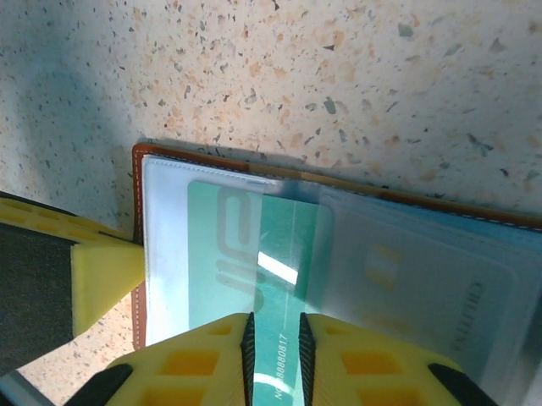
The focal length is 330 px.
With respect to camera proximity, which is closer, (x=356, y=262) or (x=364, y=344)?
(x=364, y=344)

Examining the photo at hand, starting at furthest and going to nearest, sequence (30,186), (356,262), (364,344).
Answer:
1. (30,186)
2. (356,262)
3. (364,344)

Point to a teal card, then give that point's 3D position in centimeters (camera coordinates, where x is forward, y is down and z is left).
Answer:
(284,271), at (10.8, 2.1, -0.4)

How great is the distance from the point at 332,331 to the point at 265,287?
0.039 metres

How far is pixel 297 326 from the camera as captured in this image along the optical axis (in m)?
0.110

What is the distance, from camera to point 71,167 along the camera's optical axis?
165mm

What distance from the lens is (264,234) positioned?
109 mm

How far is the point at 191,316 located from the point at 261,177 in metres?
0.066

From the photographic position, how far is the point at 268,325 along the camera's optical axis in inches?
4.51

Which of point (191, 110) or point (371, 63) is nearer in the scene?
point (371, 63)

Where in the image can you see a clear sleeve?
(231,252)

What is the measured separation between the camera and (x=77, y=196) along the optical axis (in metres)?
0.168

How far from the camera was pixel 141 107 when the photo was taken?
133 mm

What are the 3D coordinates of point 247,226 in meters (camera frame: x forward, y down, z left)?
(0.112, 0.007, 0.008)

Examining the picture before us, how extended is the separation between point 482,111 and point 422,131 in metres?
0.014

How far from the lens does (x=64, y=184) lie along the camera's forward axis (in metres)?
0.171

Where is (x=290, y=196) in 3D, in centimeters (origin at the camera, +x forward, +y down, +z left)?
(10.3, -0.3, -0.6)

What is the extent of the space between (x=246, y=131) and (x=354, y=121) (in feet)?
0.120

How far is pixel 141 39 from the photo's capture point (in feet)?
0.408
